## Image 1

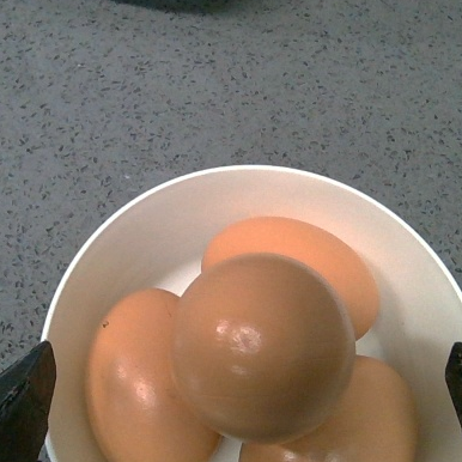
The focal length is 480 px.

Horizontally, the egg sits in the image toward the left.
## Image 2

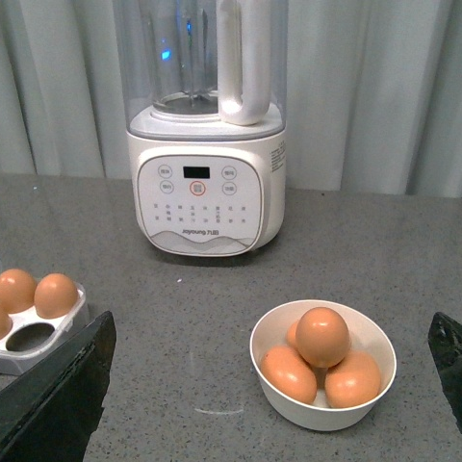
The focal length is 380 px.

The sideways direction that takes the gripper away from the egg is left.
